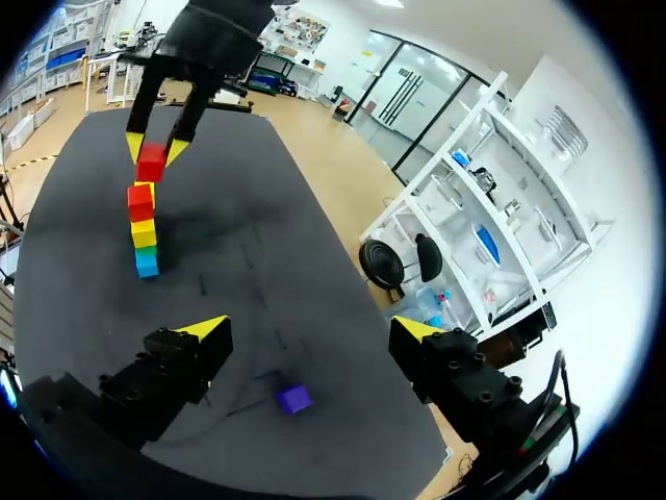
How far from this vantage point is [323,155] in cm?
230.6

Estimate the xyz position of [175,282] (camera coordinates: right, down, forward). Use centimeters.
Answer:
(-20.1, 5.6, 25.8)

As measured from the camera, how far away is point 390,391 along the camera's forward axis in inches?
12.24

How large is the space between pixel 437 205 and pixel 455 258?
0.352m

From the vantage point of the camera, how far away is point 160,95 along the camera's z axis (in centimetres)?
166.4

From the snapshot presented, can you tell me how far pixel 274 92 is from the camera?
281.0 cm

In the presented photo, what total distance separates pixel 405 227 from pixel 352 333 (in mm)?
1289

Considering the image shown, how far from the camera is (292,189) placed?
1.673 ft

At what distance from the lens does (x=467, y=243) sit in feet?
3.490

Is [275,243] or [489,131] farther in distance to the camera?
[489,131]

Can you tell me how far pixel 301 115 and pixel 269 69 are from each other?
3.382 ft

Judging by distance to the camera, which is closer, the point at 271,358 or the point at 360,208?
the point at 271,358

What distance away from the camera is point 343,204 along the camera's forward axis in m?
1.938

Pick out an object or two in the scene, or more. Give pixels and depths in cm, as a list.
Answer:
- held red cube (151, 165): 16.3 cm

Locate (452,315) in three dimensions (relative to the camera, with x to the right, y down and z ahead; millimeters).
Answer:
(847, 459, 1162)

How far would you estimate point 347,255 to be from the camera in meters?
0.465

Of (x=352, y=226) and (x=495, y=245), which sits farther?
(x=352, y=226)

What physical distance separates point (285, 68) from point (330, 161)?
2101 mm
